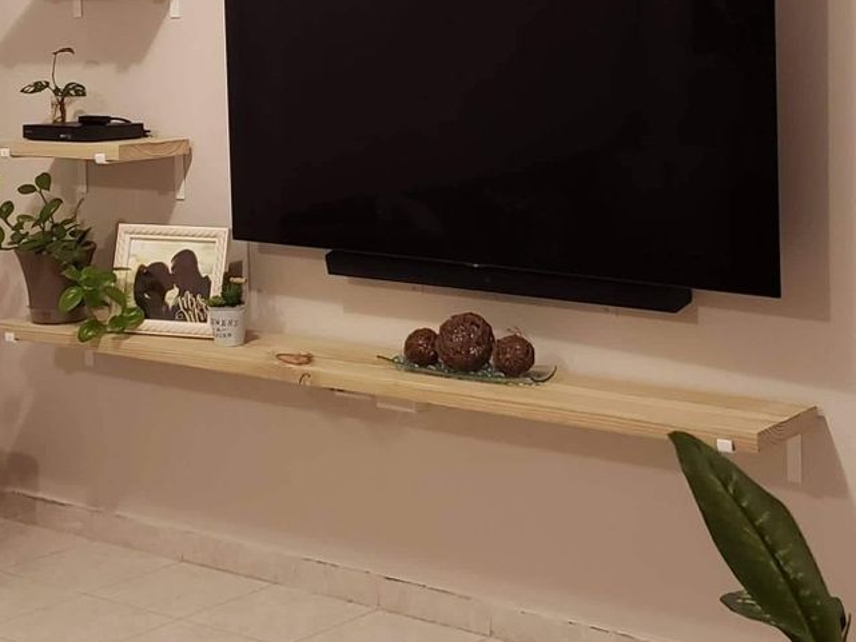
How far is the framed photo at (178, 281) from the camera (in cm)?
396.9
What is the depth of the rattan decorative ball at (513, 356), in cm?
335.0
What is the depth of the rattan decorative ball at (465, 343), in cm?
338.7
